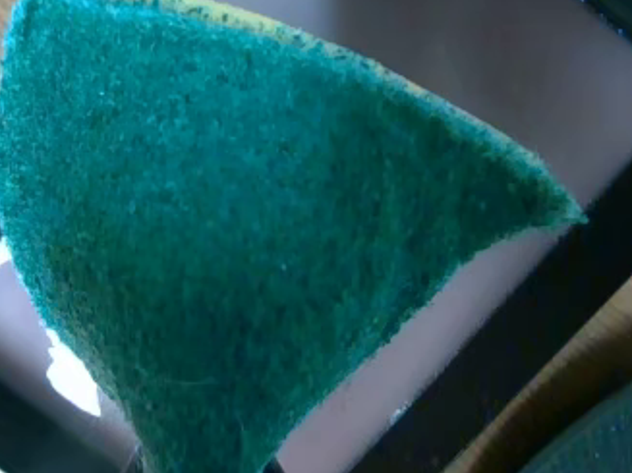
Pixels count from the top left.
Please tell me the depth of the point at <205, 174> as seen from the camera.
2.7 inches.

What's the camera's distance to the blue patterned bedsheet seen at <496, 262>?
Not in this picture.

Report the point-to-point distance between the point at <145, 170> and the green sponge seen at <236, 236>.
0.5 inches.

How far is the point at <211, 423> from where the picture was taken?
2.7 inches.

